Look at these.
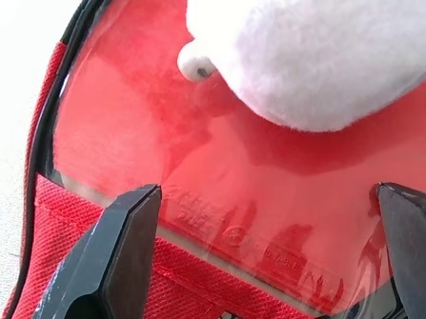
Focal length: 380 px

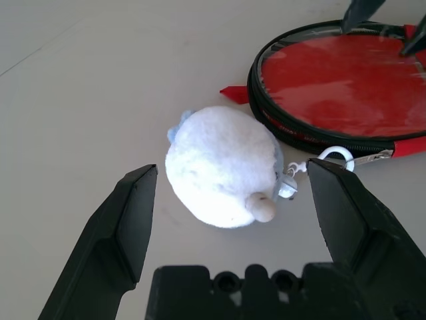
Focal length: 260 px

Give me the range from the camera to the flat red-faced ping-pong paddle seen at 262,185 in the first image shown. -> 13.1 centimetres.
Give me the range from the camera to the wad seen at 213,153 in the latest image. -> 16.1 centimetres.
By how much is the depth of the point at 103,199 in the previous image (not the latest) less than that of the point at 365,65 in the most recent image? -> 12.5 centimetres.
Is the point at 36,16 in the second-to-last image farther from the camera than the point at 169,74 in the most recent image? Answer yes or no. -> No.
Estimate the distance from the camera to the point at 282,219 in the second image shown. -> 20.8 centimetres.
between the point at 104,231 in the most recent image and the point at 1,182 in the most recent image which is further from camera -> The point at 1,182 in the most recent image.
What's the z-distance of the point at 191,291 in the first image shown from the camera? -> 13.0 centimetres.
